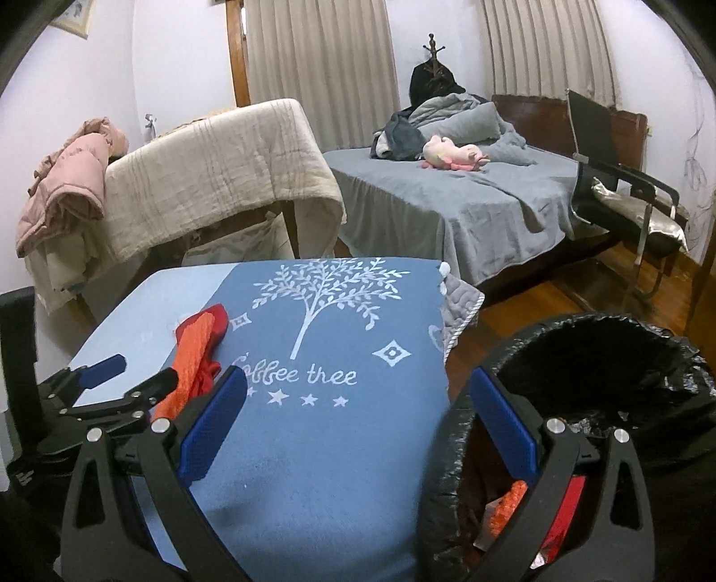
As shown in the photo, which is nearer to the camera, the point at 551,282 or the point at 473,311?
the point at 473,311

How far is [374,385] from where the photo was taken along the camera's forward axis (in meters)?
0.221

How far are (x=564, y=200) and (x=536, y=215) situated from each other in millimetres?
239

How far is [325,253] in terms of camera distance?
740 millimetres

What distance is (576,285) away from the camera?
1003 mm

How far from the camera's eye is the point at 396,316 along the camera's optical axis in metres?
0.288

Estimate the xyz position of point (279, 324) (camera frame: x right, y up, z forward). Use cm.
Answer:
(-9.1, -3.6, 30.1)

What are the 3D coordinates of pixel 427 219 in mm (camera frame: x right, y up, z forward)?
(198, 214, 764)

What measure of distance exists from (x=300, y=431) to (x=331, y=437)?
25 millimetres

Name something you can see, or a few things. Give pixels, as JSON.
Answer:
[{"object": "black-lined bin", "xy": [595, 358]}]

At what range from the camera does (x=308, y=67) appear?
1.851 meters

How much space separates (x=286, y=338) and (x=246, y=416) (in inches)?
3.87

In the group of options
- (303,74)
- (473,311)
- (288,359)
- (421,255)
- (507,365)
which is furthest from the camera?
(303,74)

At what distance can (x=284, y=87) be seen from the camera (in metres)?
1.895

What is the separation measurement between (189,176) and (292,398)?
24.16 inches

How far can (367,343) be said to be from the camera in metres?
0.261

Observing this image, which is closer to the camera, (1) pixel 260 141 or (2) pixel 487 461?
(2) pixel 487 461

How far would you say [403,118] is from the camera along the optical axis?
1.490 metres
